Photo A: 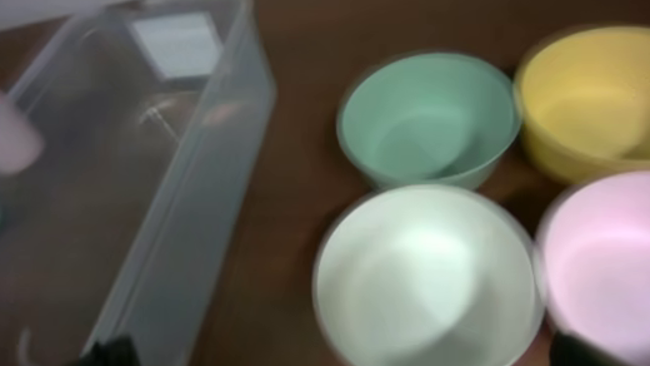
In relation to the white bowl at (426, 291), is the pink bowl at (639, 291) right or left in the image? Right
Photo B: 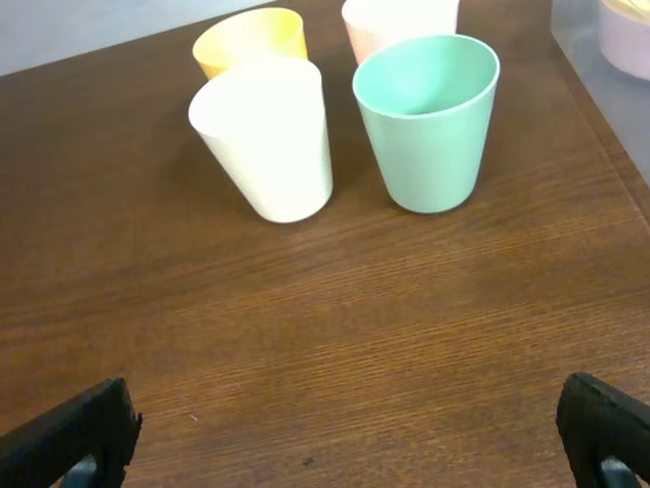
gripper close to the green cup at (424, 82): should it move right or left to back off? Left
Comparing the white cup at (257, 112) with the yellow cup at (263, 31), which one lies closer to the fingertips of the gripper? The white cup
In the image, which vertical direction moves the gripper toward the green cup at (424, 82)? Up
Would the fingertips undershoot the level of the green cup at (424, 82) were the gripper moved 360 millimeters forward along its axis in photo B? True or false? False
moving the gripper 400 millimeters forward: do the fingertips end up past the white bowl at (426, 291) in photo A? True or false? True
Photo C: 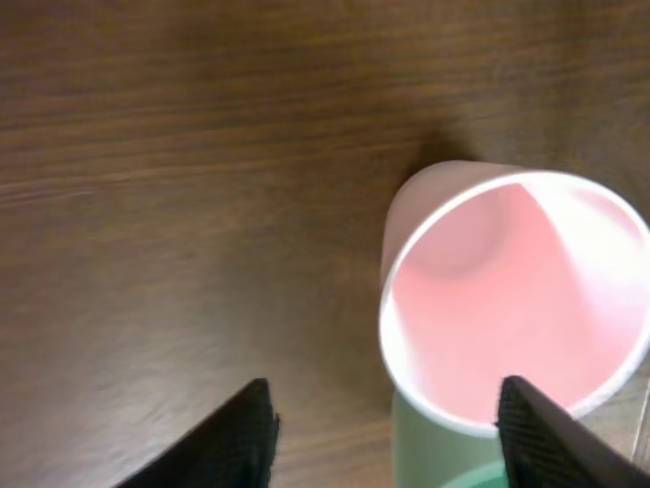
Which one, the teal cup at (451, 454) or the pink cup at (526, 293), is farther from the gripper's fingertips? The pink cup
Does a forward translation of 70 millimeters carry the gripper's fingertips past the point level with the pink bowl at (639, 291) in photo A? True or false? False
